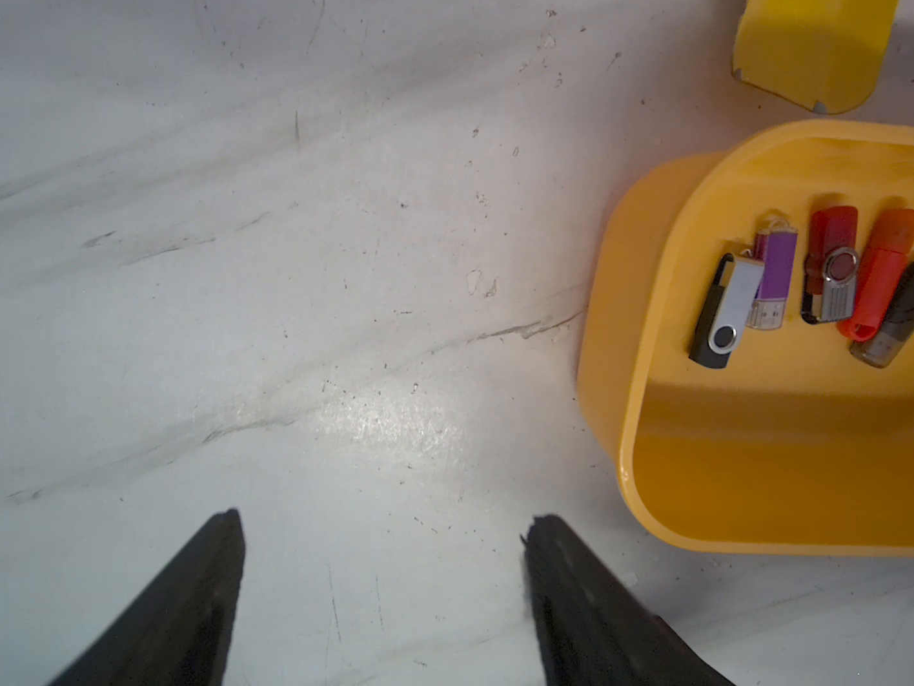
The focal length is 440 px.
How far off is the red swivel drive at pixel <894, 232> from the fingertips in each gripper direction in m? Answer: 0.252 to the right, 0.015 up and 0.145 forward
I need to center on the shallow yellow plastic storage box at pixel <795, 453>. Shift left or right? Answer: right
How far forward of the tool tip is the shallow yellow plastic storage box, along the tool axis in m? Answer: 0.118
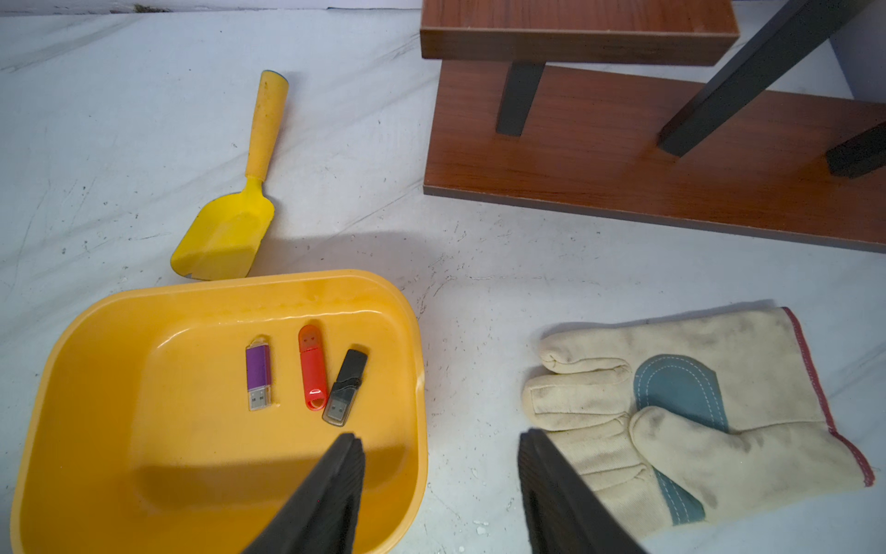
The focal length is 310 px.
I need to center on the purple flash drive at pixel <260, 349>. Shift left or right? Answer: left
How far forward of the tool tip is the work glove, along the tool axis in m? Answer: 0.113
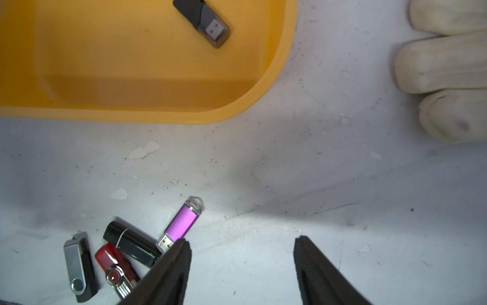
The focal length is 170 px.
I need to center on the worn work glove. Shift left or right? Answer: right
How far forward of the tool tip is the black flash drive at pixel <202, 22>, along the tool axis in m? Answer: 0.109
